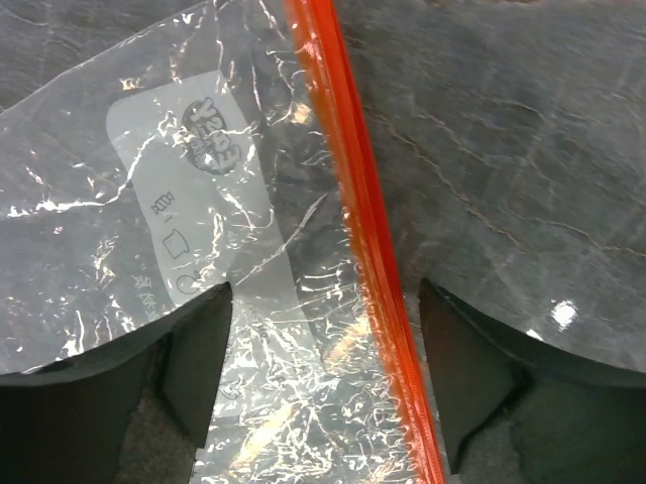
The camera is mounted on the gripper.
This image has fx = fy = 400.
[request] I'd like the distance from the camera to the surface at (390, 121).
(A) 201 mm
(B) 129 mm
[reply] B
[request] How far from the camera would you say the surface at (534, 131) is?
(A) 238 mm
(B) 126 mm
[reply] B
[request] What's the camera depth reading for the surface at (29, 320)?
(A) 464 mm
(B) 287 mm
(C) 177 mm
[reply] C
[request] Range to the surface at (390, 68)?
(A) 124 mm
(B) 76 mm
[reply] A
